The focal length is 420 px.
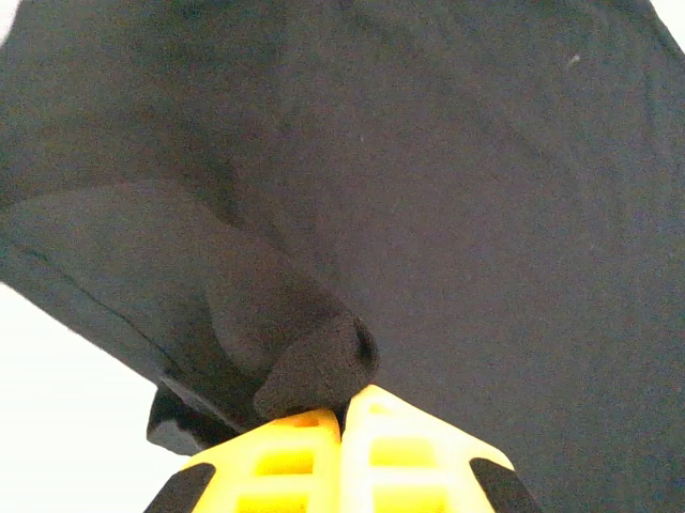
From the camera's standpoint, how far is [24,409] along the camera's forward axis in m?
0.231

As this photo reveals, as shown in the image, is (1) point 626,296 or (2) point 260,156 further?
(1) point 626,296

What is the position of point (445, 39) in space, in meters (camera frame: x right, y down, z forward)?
(0.077, -0.155, 0.296)

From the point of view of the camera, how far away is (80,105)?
22.6cm

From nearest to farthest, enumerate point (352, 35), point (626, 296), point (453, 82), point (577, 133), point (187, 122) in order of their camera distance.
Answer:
1. point (187, 122)
2. point (352, 35)
3. point (453, 82)
4. point (577, 133)
5. point (626, 296)

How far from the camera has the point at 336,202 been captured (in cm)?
28.1

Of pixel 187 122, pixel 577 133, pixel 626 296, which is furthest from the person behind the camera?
pixel 626 296

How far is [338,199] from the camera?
281 millimetres

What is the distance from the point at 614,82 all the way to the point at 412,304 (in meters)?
0.260

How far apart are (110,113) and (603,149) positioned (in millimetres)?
375

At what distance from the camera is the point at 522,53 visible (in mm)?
319

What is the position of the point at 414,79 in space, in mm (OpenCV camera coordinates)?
(54, -124, 291)

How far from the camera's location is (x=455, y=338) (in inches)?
12.77

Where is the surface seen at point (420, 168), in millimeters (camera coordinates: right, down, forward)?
(59, -64, 299)

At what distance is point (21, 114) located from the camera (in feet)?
0.713

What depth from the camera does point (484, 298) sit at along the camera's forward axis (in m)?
0.330

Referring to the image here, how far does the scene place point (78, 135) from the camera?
22.7 cm

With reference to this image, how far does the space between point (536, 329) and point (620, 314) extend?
0.099m

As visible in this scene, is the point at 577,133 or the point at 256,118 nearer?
the point at 256,118

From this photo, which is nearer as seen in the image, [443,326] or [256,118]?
[256,118]

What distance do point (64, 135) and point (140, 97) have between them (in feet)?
0.147

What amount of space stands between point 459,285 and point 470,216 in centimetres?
5.3
